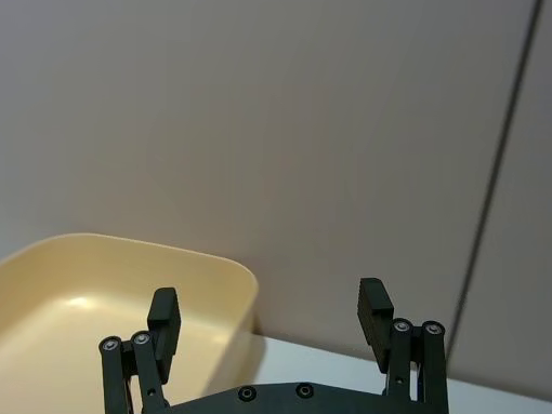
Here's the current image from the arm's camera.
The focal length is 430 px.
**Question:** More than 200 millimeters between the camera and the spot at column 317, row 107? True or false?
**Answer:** True.

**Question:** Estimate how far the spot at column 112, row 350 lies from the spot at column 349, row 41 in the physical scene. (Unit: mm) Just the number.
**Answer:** 282

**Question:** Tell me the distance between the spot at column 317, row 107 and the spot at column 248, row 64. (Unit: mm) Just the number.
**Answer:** 70

